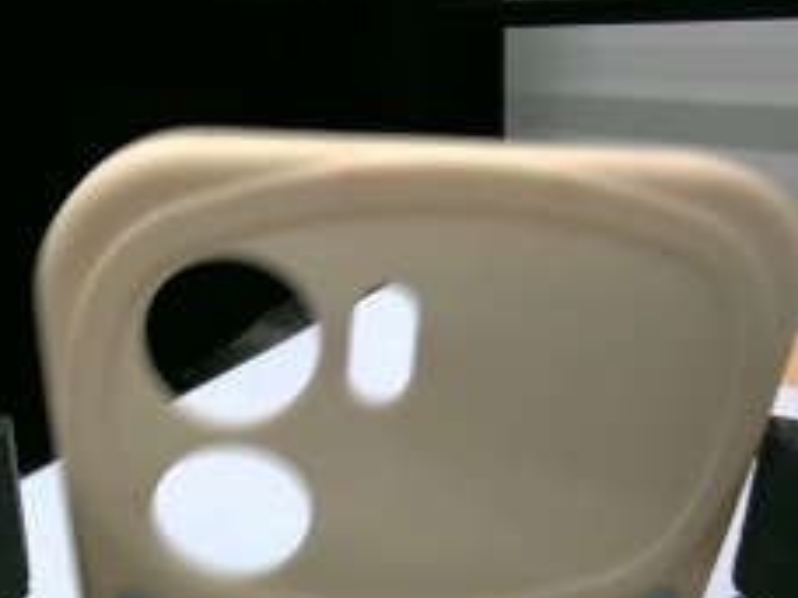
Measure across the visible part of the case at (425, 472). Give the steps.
Physical span: about 6.6 cm
Edges: (68, 472), (743, 472)
Apparent span = 743 - 68 = 675 px
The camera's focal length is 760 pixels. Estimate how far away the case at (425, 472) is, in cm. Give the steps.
Depth = focal length * physical span / apparent span = 760 * 6.6 / 675 = 7.4 cm
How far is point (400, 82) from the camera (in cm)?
141.0
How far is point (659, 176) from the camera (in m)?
0.064
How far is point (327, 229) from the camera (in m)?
0.064
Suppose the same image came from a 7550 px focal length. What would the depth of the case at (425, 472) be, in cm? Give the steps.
Depth = focal length * physical span / apparent span = 7550 * 6.6 / 675 = 73.8 cm
